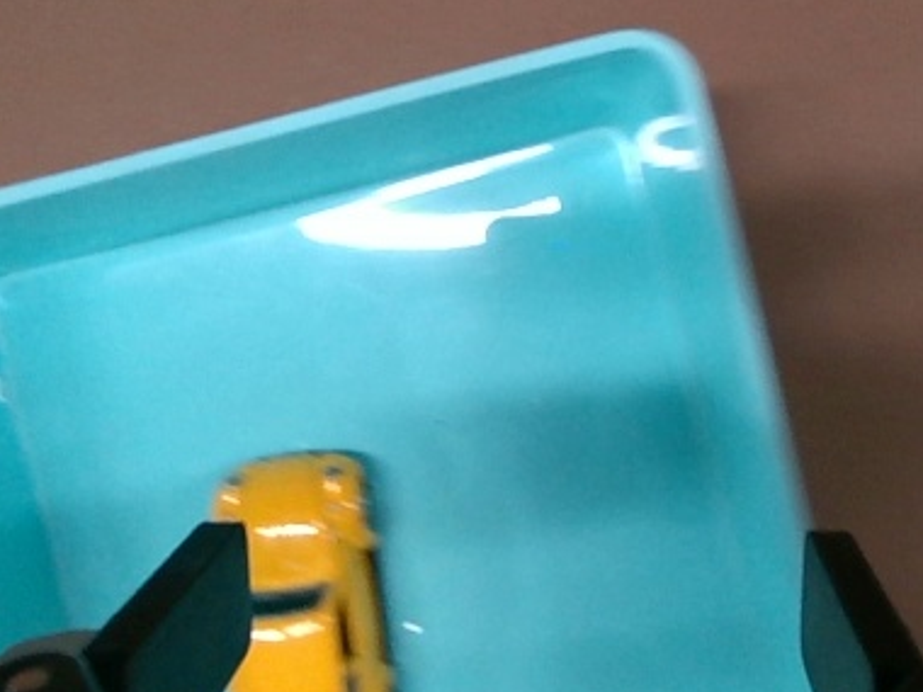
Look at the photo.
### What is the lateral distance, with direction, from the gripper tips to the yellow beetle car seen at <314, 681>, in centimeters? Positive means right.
-7.0

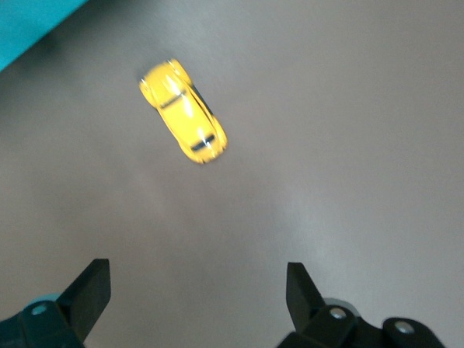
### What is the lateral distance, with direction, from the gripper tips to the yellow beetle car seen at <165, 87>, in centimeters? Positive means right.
-3.9

